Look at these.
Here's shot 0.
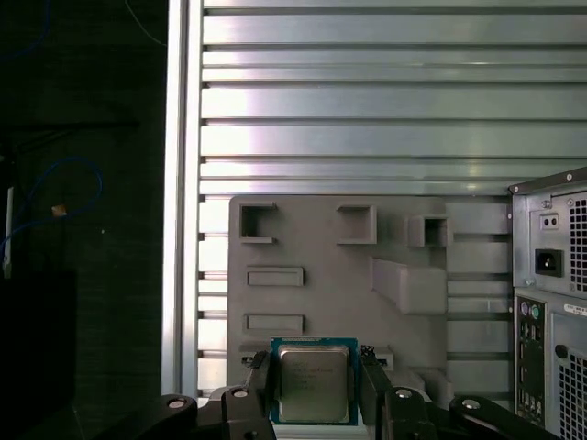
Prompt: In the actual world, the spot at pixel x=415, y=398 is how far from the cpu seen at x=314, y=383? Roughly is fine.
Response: 53 mm

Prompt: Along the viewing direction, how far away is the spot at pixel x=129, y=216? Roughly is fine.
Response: 1253 mm

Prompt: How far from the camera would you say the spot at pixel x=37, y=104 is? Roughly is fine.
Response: 1275 mm

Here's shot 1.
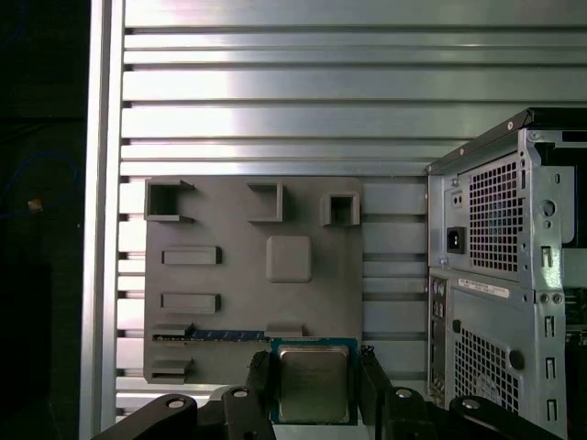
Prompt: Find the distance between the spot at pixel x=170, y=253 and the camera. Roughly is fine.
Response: 357 mm

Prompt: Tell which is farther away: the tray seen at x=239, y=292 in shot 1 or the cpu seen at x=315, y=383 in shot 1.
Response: the tray

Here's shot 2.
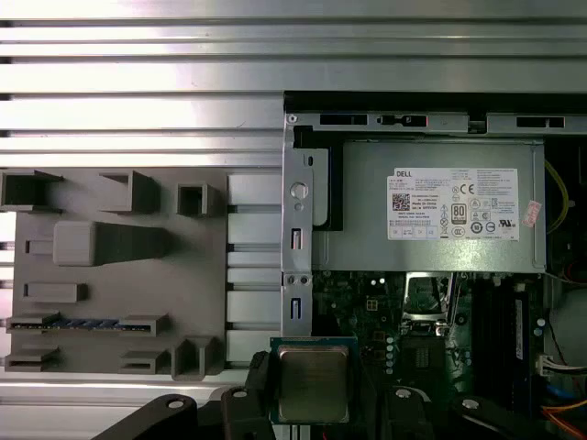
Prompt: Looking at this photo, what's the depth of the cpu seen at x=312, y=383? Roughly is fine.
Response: 150 mm

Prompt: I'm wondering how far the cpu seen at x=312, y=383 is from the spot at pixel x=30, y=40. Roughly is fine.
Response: 460 mm

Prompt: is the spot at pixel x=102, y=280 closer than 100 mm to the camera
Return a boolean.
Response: false

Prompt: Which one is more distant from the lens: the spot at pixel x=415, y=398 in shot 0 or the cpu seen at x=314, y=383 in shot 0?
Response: the cpu seen at x=314, y=383 in shot 0

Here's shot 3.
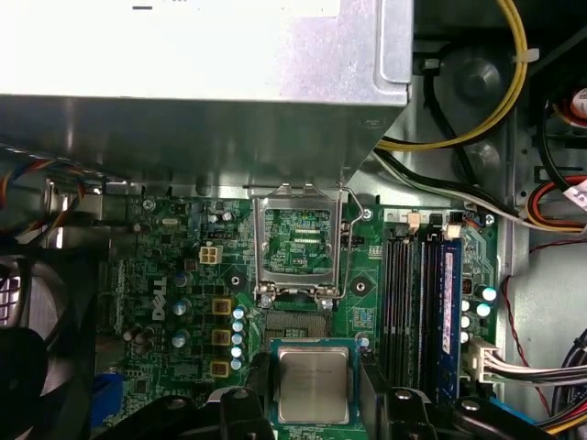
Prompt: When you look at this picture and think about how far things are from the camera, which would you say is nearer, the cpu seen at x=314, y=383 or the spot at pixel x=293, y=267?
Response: the cpu seen at x=314, y=383

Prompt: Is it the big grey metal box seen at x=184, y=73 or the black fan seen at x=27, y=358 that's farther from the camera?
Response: the black fan

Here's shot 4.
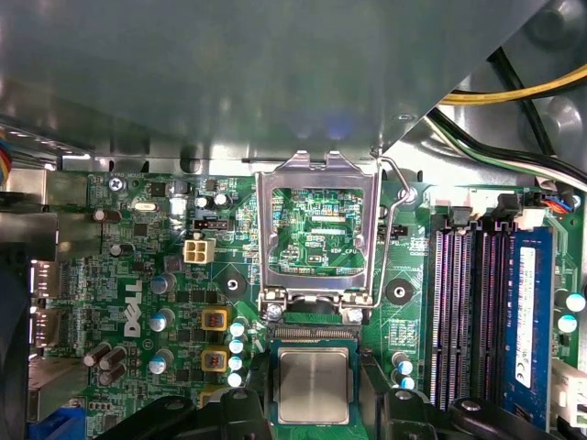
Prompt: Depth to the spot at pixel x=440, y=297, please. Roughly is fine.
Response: 160 mm

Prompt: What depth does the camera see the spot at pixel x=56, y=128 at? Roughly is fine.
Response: 124 mm

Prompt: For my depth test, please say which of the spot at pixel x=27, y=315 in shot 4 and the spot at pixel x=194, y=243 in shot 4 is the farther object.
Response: the spot at pixel x=194, y=243 in shot 4

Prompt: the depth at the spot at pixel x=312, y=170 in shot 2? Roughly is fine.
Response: 201 mm

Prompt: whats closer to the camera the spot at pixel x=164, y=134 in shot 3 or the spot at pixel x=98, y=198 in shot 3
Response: the spot at pixel x=164, y=134 in shot 3

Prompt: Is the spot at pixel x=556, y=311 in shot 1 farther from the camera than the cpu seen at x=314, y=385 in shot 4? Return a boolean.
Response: true

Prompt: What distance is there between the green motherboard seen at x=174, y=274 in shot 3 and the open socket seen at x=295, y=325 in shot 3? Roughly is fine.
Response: 80 mm

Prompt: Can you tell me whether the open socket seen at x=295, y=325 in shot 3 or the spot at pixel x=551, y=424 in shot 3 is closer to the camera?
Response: the spot at pixel x=551, y=424 in shot 3

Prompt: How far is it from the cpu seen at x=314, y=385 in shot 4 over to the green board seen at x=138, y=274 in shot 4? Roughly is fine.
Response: 94 mm

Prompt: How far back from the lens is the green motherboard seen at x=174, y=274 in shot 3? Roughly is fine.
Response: 222 mm

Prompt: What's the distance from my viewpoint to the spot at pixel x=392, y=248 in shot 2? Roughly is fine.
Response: 212 mm

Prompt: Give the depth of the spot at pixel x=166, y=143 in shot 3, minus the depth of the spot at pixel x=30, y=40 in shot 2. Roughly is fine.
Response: -264 mm

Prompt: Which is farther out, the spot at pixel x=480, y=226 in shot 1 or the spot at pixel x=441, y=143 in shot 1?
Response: the spot at pixel x=441, y=143 in shot 1

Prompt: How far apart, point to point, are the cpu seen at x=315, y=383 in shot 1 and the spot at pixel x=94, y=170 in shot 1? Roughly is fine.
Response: 336 mm

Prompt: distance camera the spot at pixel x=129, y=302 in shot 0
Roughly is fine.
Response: 1234 mm

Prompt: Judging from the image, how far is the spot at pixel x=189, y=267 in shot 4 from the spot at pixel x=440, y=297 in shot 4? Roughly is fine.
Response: 114 mm

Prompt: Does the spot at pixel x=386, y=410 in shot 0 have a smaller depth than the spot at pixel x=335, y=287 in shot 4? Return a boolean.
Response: true

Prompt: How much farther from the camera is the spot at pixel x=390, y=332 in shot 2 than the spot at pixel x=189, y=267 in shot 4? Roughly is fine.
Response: 180 mm

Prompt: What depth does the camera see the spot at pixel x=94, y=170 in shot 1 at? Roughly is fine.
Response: 375 mm

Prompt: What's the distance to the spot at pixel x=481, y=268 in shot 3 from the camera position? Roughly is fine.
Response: 216 mm

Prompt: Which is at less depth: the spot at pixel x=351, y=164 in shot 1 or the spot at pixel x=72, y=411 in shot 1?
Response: the spot at pixel x=351, y=164 in shot 1

